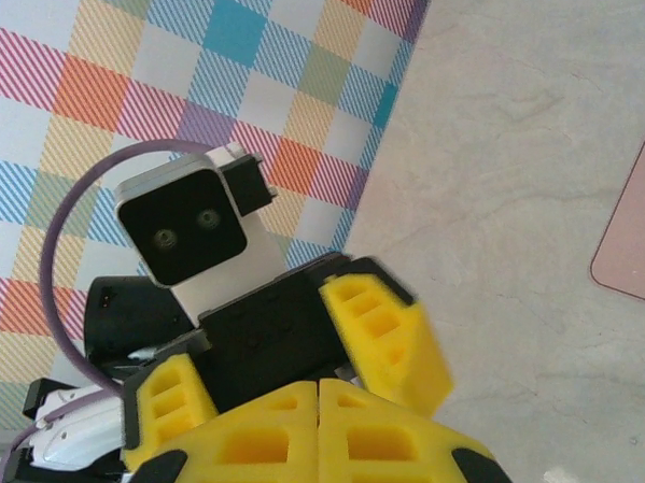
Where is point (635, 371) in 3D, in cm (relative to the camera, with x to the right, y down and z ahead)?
(27.0, 11.2, 36.9)

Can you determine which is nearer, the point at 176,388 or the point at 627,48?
the point at 176,388

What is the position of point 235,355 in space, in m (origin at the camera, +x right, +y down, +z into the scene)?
(-0.037, 0.048, 0.177)

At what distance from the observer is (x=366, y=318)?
143 mm

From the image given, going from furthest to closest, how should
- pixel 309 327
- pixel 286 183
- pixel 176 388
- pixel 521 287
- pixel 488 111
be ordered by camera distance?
pixel 286 183 > pixel 488 111 > pixel 521 287 > pixel 309 327 > pixel 176 388

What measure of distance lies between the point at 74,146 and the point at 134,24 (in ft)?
0.67

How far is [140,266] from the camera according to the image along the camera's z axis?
70.1 centimetres

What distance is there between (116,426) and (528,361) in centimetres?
40.1

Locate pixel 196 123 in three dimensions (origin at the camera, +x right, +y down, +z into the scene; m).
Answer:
(-0.209, -0.197, 0.695)

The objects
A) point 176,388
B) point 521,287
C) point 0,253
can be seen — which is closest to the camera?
point 176,388

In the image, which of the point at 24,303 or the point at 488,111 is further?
the point at 24,303

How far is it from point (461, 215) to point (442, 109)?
190 millimetres

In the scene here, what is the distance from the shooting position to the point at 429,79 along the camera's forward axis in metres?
0.70

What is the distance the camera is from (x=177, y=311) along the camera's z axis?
246mm

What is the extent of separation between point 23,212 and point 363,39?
648 millimetres

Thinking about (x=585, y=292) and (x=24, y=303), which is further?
(x=24, y=303)

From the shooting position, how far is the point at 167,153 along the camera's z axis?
2.247 feet

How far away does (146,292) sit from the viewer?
248 millimetres

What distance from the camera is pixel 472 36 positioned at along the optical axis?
638 mm

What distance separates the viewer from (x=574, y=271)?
0.43m

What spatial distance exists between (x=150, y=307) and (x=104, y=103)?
1.682 ft

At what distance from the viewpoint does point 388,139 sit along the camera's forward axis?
0.76 m

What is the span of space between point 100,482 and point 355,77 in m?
0.73
